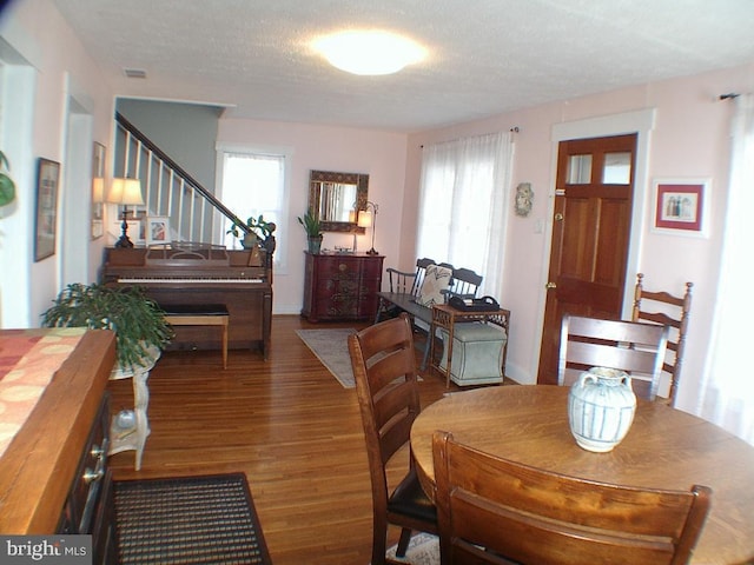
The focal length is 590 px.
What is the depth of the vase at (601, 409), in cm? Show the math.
Endpoints: (601, 367), (601, 453)
Physical span: about 22.7 cm
Span in the image = 453 - 367 = 86 px
Distance from the camera = focal length * physical span / span in the image = 590 * 22.7 / 86 = 155.7 cm
